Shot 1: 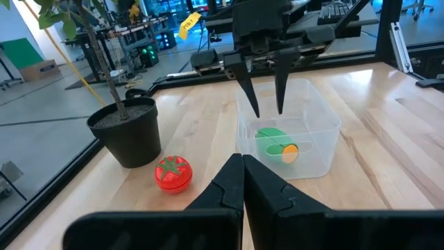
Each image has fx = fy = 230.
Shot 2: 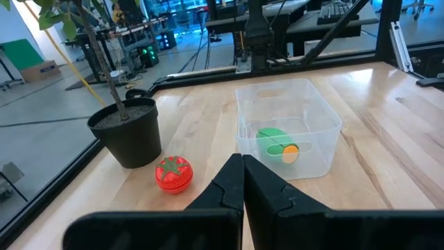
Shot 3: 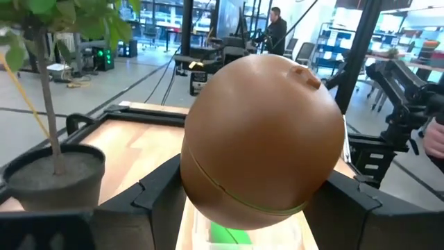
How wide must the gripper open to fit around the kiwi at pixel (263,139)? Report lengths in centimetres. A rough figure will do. 5
